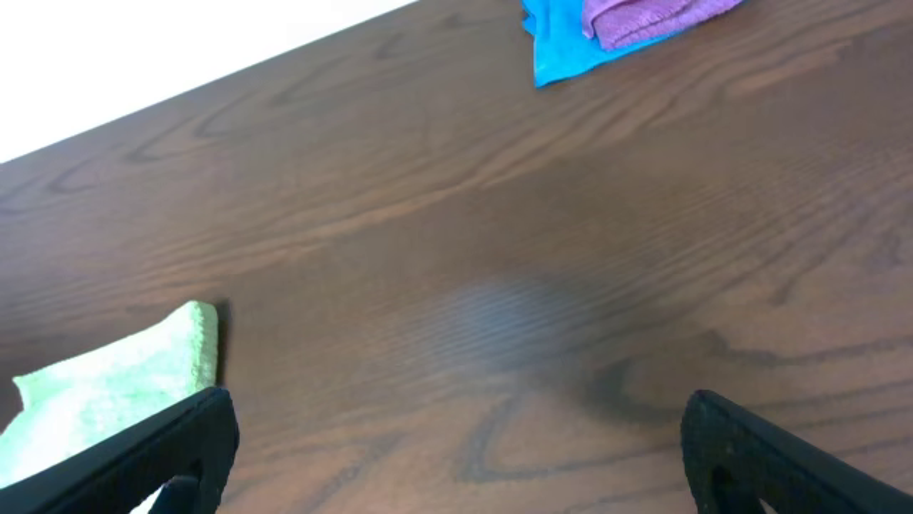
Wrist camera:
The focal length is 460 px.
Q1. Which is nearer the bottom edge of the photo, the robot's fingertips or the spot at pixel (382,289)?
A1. The robot's fingertips

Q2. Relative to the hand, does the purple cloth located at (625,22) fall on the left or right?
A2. Right

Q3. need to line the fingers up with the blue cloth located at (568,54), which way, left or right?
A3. Right

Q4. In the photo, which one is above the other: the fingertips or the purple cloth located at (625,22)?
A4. The purple cloth located at (625,22)

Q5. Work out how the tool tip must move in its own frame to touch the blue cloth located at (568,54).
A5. Right: 11 cm, up: 6 cm, forward: 42 cm

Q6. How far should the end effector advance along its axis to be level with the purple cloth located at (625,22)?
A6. 41 cm

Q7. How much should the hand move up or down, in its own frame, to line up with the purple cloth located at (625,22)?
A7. Up: 9 cm

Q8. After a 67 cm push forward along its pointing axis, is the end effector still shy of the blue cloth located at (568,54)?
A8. No

